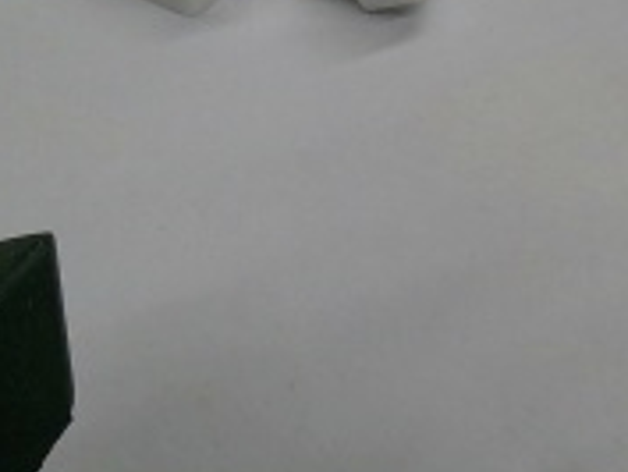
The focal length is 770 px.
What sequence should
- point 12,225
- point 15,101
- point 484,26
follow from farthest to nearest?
point 484,26, point 15,101, point 12,225

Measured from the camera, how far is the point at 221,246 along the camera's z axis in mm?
173

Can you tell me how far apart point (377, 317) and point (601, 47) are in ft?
0.369

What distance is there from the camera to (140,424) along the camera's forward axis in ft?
0.489

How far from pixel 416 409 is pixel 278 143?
0.246 feet

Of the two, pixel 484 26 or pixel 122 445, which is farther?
pixel 484 26

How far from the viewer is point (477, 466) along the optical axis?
5.78 inches

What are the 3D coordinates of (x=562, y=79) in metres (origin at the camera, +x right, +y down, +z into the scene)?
(0.069, -0.043, 0.209)

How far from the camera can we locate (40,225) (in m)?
0.174

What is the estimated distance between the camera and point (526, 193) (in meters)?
0.186

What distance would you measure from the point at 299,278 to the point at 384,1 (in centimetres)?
8.9

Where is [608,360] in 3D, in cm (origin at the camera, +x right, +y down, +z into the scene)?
(6.4, 2.7, 16.1)

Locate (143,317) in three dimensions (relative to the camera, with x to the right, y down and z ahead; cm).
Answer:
(-3.5, 1.7, 16.2)

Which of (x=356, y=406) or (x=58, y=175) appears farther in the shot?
(x=58, y=175)

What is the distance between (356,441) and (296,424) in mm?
12

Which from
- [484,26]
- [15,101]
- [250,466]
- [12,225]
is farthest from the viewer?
[484,26]

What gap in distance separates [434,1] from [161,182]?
0.099m

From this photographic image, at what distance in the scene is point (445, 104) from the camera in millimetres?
202

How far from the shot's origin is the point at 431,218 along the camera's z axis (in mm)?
180

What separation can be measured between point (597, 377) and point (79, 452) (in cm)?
10.5

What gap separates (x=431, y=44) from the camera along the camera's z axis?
21.4cm

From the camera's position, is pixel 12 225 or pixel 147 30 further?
pixel 147 30

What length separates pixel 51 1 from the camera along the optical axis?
0.216m
